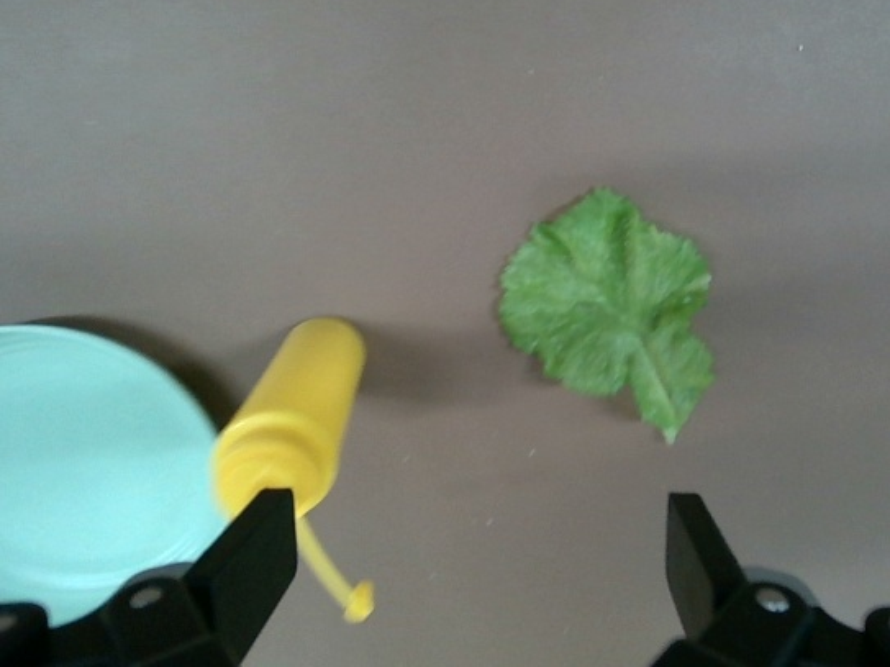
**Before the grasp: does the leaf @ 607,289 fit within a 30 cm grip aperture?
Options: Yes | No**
Yes

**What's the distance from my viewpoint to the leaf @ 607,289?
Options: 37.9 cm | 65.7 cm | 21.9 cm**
37.9 cm

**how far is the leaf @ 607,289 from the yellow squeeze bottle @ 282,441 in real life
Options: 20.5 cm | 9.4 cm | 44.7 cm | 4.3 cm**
20.5 cm

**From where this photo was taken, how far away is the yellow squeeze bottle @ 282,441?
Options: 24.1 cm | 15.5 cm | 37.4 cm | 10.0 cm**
24.1 cm

